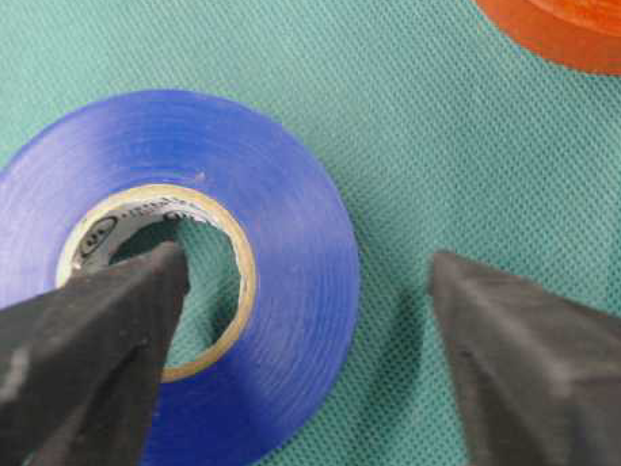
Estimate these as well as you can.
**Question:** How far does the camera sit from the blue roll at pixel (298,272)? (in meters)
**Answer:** about 0.158 meters

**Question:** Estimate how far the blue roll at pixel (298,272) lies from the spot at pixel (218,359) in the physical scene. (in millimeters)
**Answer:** about 21 millimeters

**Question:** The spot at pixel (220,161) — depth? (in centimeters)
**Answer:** about 16.3 centimeters

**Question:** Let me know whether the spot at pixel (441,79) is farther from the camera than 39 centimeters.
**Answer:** no

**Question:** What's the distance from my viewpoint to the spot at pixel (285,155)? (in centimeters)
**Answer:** about 16.3 centimeters

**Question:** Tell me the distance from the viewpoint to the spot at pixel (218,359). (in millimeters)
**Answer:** about 155 millimeters

